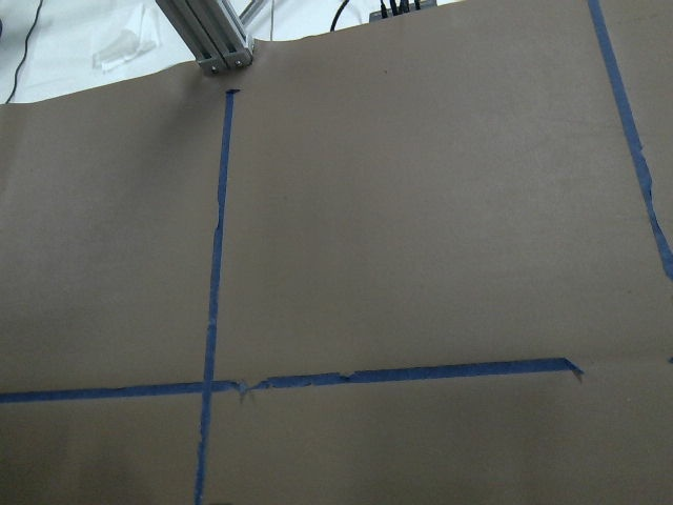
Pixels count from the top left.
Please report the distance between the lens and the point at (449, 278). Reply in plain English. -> The camera sees the point at (449, 278) at a depth of 16.7 in.
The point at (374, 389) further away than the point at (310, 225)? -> no
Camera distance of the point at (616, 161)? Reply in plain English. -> From the viewpoint of this photo, the point at (616, 161) is 16.6 in away.
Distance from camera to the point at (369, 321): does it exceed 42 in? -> no
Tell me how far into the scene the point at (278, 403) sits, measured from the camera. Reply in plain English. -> Seen from the camera, the point at (278, 403) lies at a depth of 16.7 in.
